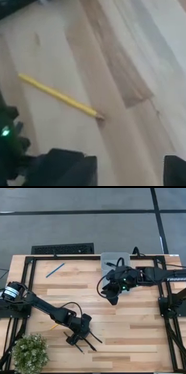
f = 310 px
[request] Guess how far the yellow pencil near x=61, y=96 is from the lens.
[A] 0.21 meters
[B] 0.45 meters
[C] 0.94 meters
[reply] [B] 0.45 meters
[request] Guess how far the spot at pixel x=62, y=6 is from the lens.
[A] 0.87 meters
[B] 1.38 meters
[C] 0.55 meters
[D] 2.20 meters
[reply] [C] 0.55 meters
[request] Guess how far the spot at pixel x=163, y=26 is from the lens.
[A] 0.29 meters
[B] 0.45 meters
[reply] [B] 0.45 meters
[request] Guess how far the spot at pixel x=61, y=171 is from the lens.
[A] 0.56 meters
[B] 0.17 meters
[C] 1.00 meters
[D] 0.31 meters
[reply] [D] 0.31 meters
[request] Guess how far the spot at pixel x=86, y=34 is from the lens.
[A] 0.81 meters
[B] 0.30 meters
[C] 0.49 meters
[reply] [C] 0.49 meters
